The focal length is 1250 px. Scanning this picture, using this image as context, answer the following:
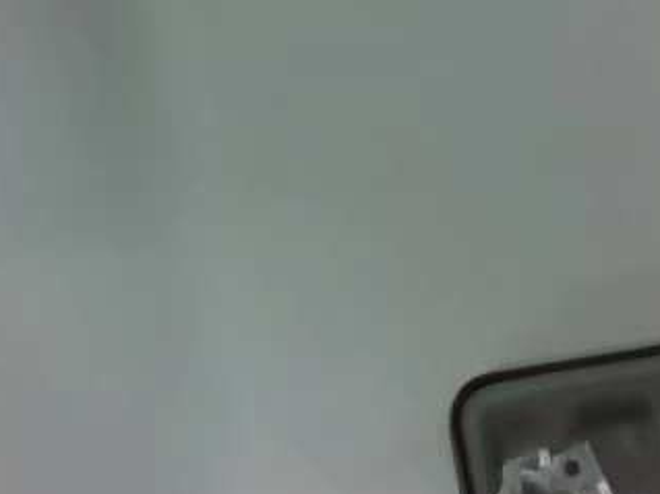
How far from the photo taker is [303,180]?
0.844 ft

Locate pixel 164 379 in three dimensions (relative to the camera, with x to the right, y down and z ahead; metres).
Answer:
(-0.033, 0.027, 0.251)

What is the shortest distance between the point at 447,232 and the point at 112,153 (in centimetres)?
7.1

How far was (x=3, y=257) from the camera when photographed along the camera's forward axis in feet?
0.840

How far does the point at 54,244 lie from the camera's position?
0.840 feet

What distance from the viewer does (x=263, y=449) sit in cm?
24.8

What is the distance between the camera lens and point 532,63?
0.260 metres

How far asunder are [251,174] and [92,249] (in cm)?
3.6

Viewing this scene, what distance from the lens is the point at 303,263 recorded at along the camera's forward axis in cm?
25.4

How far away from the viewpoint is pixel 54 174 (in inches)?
10.19

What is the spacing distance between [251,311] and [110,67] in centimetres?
6.0

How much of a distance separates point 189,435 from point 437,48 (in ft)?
0.310

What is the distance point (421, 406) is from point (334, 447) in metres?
0.019

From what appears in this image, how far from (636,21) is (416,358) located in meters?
0.084

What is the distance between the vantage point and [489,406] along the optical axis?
24.7cm

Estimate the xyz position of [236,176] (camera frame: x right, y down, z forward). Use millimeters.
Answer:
(-19, -15, 258)

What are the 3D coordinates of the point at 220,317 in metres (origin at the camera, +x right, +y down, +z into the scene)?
(-0.022, 0.014, 0.253)

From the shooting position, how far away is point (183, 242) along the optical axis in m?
0.256
